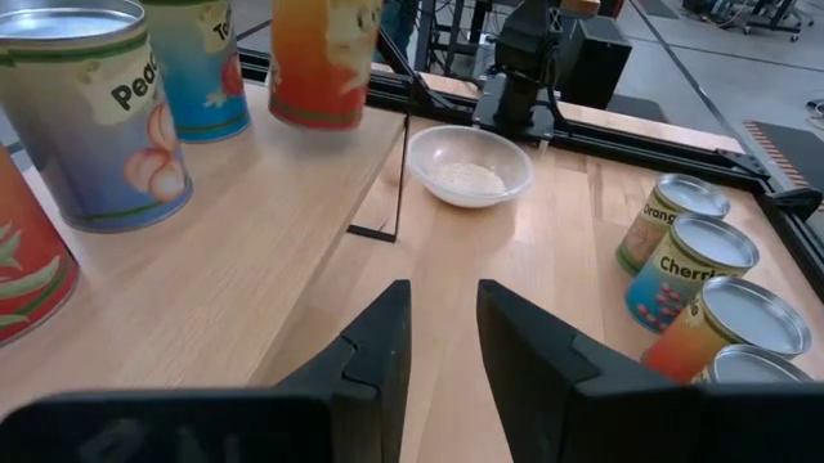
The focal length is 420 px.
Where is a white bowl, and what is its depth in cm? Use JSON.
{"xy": [447, 143], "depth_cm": 56.1}
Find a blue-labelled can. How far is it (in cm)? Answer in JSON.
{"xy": [189, 23], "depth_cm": 24.6}
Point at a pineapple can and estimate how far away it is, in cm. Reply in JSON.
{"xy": [39, 265], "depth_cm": 16.9}
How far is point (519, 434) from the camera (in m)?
0.079
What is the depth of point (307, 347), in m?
0.341
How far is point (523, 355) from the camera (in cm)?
7.5
